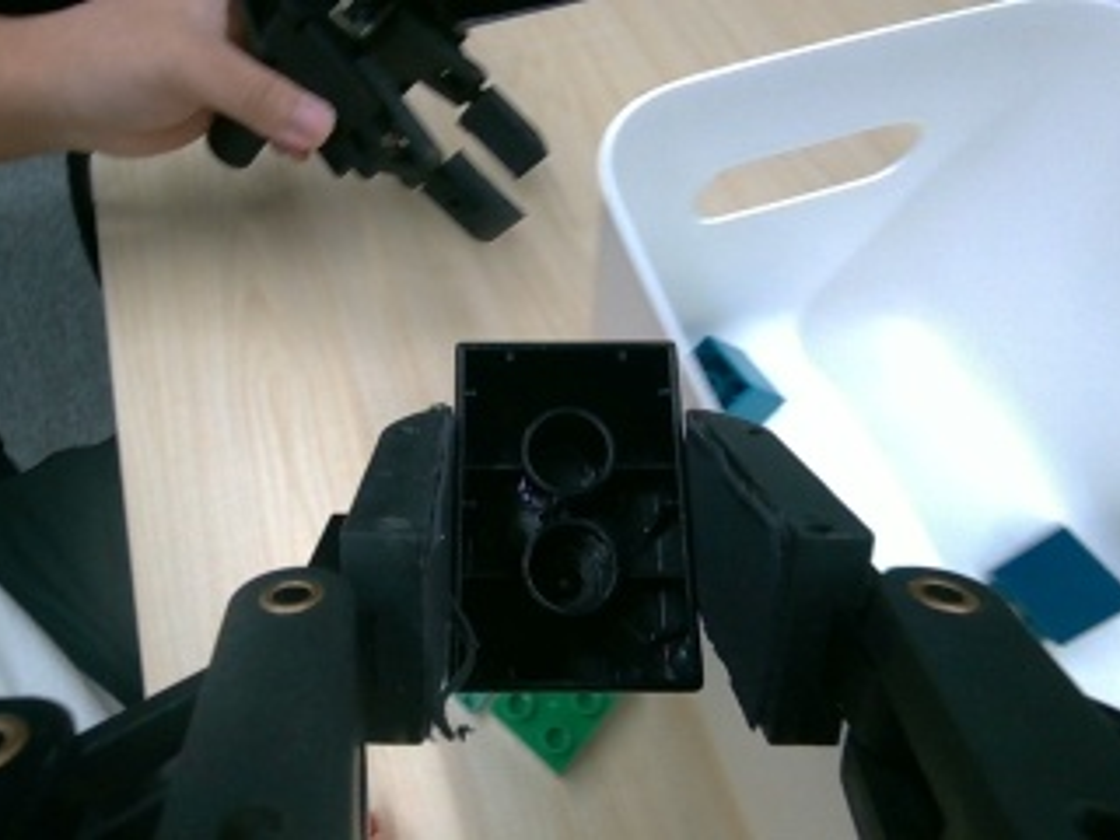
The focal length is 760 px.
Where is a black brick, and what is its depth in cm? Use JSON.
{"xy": [568, 509], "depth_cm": 10.3}
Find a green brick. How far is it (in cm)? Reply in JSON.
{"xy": [554, 722], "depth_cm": 25.2}
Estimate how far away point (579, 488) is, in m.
0.104
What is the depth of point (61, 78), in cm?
28.2
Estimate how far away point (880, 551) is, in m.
0.290
